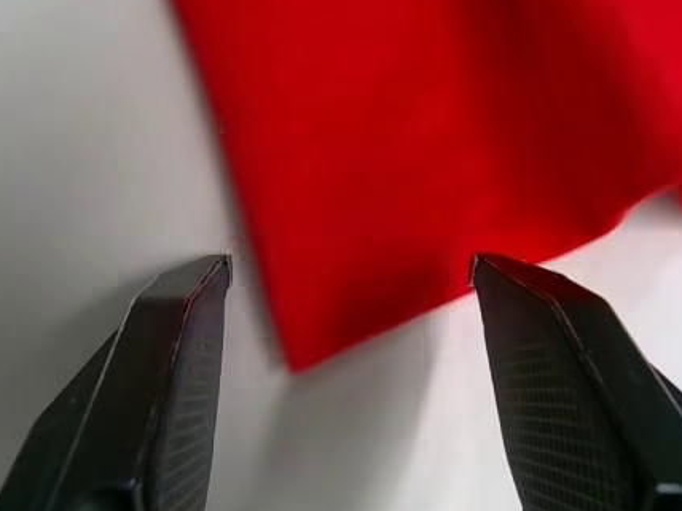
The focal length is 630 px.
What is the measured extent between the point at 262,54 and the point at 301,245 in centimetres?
3.2

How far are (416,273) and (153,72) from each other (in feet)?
0.18

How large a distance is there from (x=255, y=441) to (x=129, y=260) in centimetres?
3.4

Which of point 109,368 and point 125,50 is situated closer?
point 109,368

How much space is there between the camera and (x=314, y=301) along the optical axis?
98mm

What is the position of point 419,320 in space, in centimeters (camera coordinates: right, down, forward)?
(1.3, 1.0, 10.3)

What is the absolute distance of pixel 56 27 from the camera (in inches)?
3.80

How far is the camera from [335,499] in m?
0.10

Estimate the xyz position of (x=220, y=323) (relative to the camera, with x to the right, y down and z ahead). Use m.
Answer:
(-0.017, 0.009, 0.088)

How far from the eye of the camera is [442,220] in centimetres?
10.2

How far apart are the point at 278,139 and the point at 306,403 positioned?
0.138 feet

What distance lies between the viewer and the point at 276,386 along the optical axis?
99mm

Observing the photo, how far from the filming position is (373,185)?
100 millimetres

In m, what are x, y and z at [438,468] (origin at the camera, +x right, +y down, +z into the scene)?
(0.016, 0.035, 0.106)

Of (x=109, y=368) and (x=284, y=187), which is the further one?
(x=284, y=187)

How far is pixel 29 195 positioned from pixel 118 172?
0.01 metres

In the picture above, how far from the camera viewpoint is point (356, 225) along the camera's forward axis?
0.10 metres

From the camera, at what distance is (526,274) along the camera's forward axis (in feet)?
0.27

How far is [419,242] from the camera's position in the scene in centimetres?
10.0
